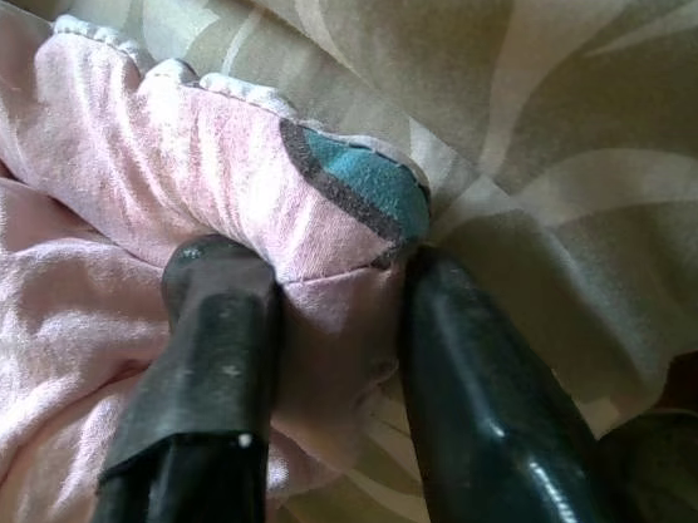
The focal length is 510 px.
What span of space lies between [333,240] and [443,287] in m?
0.02

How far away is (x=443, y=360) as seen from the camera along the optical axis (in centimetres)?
6.8

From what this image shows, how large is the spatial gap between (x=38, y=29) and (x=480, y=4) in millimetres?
114

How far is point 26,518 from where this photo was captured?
96mm

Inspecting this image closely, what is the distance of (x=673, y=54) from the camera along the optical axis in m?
0.08

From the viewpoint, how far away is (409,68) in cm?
8.3

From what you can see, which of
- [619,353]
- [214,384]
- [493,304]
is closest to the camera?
[214,384]

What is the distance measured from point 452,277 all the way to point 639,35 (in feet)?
0.15

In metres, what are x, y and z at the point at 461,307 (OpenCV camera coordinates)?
(0.016, 0.007, 0.075)

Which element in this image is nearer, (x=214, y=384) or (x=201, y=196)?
(x=214, y=384)

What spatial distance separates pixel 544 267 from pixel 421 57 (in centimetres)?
4.6

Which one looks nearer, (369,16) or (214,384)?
(214,384)

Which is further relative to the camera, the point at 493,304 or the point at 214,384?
the point at 493,304

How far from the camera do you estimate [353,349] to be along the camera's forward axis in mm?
82

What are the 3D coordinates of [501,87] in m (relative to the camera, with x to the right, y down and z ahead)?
(0.025, -0.029, 0.083)

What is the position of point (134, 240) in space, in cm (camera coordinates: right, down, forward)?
(-5.0, -0.5, 11.3)

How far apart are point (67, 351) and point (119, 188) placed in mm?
38

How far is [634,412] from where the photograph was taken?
0.11m

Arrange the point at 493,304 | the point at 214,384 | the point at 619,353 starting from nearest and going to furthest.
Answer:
1. the point at 214,384
2. the point at 493,304
3. the point at 619,353

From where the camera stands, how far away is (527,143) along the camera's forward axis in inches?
3.41

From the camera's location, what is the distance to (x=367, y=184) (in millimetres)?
80

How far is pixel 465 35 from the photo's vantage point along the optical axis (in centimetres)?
8.0

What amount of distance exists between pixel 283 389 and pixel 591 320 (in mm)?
63
